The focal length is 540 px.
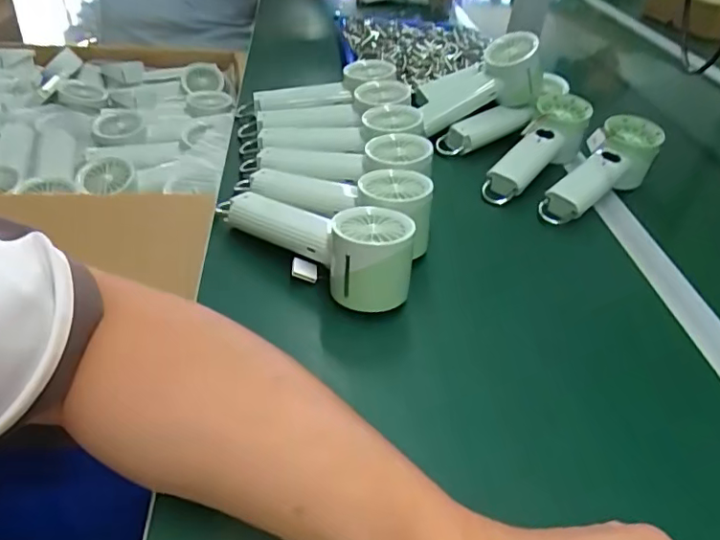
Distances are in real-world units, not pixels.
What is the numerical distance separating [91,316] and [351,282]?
6.84 inches

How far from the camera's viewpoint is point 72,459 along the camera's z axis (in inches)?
30.16

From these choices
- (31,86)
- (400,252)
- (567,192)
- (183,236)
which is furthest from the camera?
(31,86)

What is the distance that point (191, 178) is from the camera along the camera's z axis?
59.3cm

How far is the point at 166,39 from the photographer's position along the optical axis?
42.12 inches

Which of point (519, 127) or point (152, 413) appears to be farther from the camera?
point (519, 127)

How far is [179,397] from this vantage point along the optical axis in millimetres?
265

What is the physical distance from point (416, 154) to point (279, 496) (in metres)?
0.331

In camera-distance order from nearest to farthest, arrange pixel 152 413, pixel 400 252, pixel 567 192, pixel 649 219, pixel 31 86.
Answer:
pixel 152 413 < pixel 400 252 < pixel 567 192 < pixel 31 86 < pixel 649 219

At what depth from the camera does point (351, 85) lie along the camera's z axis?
24.93 inches

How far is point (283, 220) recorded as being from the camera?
1.489ft

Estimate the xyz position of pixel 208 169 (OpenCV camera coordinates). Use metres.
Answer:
(-0.169, -0.111, 0.598)

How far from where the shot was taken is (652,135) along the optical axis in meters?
0.597

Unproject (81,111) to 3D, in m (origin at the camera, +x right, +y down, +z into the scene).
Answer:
(-0.373, -0.213, 0.720)

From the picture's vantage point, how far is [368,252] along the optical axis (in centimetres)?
37.8

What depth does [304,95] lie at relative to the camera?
63.5cm

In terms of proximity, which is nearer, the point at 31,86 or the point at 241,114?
the point at 241,114

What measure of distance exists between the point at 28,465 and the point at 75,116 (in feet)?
1.617

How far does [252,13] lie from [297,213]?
905mm

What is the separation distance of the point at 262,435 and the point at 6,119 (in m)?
0.641

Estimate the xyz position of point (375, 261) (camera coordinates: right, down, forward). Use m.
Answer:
(0.011, -0.006, 0.380)

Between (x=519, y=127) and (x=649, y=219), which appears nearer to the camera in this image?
(x=519, y=127)

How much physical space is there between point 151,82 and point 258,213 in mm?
495
